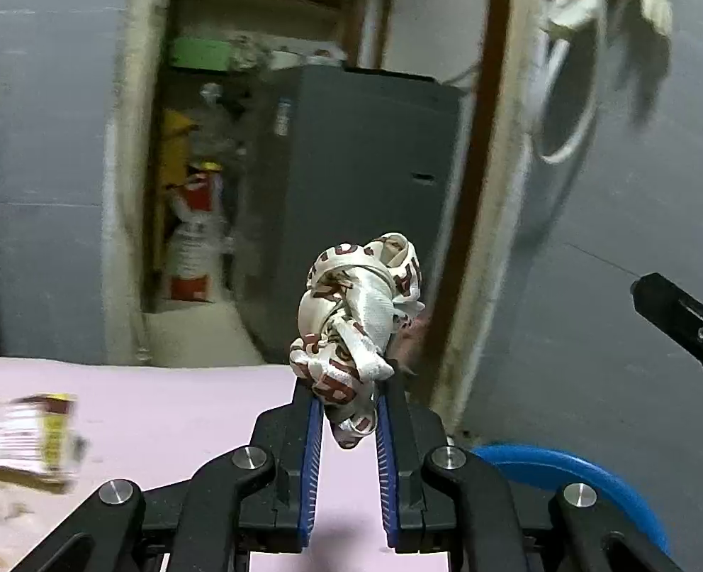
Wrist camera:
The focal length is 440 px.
When the knotted wrapper at pixel (356, 322) and the pink table at pixel (171, 409) are compared by camera distance, the farther is the pink table.
When the flattened snack wrapper at pixel (30, 439) and point (485, 477) are compared by camera distance, the farther is the flattened snack wrapper at pixel (30, 439).
When point (546, 520) and point (497, 274) are compared by camera distance, the farther is point (497, 274).
When point (180, 12) and point (261, 270) are compared by camera distance, the farther is point (180, 12).
When point (405, 519) and point (329, 537) are compared by camera distance, the farther is point (329, 537).
In the real scene, the knotted wrapper at pixel (356, 322) and point (405, 519) are separated by 5.9 centimetres, point to point.
A straight line from the flattened snack wrapper at pixel (30, 439) to the pink table at pixel (171, 409) would be 11.8 centimetres long.
